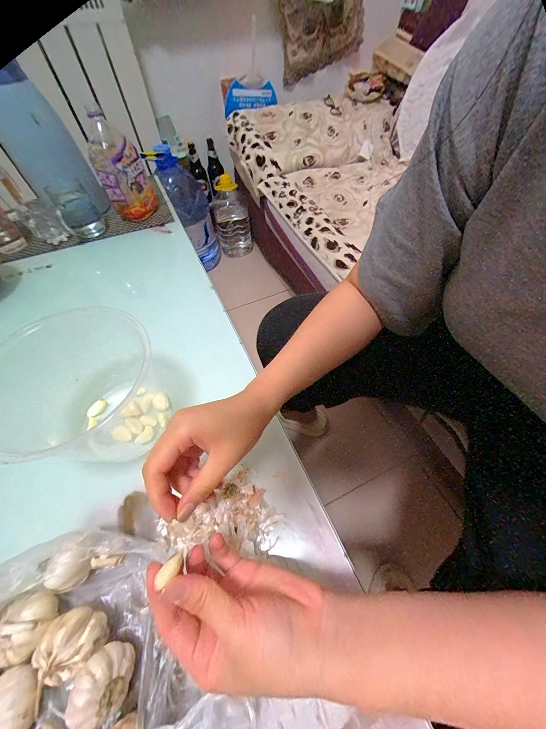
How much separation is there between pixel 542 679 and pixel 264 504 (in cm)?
22.0

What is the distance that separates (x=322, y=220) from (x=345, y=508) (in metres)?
0.809

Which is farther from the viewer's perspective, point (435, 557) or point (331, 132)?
point (331, 132)

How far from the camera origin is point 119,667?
8.02 inches

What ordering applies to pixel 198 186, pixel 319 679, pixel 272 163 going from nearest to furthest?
pixel 319 679, pixel 272 163, pixel 198 186

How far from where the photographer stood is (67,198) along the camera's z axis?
546 millimetres

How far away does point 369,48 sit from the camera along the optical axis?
3.492ft

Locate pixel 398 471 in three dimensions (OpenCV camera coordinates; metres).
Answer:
(0.353, 0.301, 0.719)

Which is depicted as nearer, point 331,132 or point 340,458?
point 340,458

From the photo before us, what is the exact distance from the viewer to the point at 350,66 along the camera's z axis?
107.4 cm

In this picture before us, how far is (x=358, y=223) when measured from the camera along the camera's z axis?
0.754m

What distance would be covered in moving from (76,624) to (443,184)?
0.470m

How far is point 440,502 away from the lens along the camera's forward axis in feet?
2.173

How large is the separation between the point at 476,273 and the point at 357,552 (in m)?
0.685

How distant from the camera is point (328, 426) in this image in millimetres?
784

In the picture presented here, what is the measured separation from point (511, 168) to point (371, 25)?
1.523 metres

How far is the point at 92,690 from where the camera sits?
0.189 meters

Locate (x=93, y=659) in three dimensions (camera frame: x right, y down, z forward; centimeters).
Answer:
(-14.5, 23.8, 20.6)

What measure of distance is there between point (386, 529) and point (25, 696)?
0.686 meters

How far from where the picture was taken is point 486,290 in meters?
0.212

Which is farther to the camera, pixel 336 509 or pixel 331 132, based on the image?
pixel 331 132

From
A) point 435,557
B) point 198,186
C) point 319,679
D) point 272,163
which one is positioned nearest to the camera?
point 319,679

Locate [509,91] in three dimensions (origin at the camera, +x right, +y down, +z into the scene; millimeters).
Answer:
(140, -162, 151)
